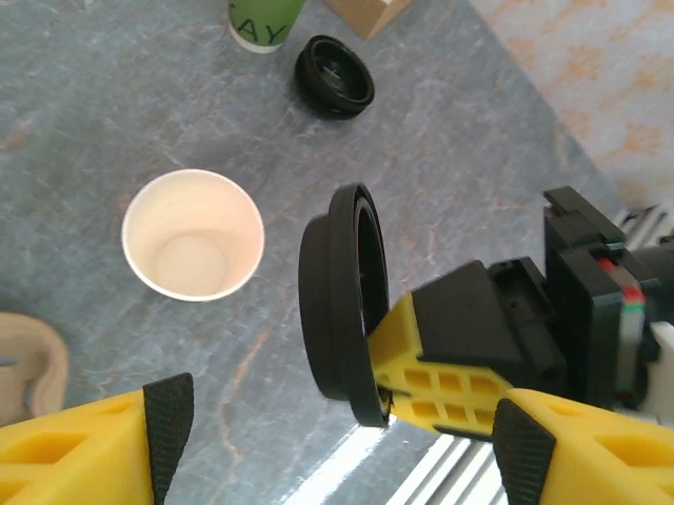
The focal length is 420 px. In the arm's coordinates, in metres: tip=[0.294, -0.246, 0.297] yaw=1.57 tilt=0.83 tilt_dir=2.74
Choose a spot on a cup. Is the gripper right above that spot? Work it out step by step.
Cup: at (193, 230)
Spot straight below the gripper: (209, 388)
Error right in the image ~ -0.025 m
Error up in the image ~ 0.130 m
Image right, in the arm's axes = (cos(yaw), sin(yaw)) = (cos(1.57), sin(1.57)) = (0.001, 1.000)
Image up, in the arm's axes = (-sin(yaw), cos(yaw)) = (-1.000, 0.001)
Move = error right * image right + error up * image up = -0.025 * (0.001, 1.000) + 0.130 * (-1.000, 0.001) = (-0.130, -0.025) m
New position = tip + move = (0.294, -0.246) + (-0.130, -0.025) = (0.164, -0.271) m
Distance to move = sqrt((-0.130)**2 + (-0.025)**2) = 0.132 m
Lined up (within 0.02 m)? 0.132 >= 0.02, so no
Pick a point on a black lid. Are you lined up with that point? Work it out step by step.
Black lid: at (335, 84)
Spot straight below the gripper: (209, 388)
Error right in the image ~ 0.106 m
Error up in the image ~ 0.316 m
Image right, in the arm's axes = (cos(yaw), sin(yaw)) = (cos(1.57), sin(1.57)) = (0.001, 1.000)
Image up, in the arm's axes = (-sin(yaw), cos(yaw)) = (-1.000, 0.001)
Move = error right * image right + error up * image up = 0.106 * (0.001, 1.000) + 0.316 * (-1.000, 0.001) = (-0.316, 0.106) m
New position = tip + move = (0.294, -0.246) + (-0.316, 0.106) = (-0.022, -0.140) m
Distance to move = sqrt((-0.316)**2 + 0.106**2) = 0.333 m
Lined up (within 0.02 m)? 0.333 >= 0.02, so no
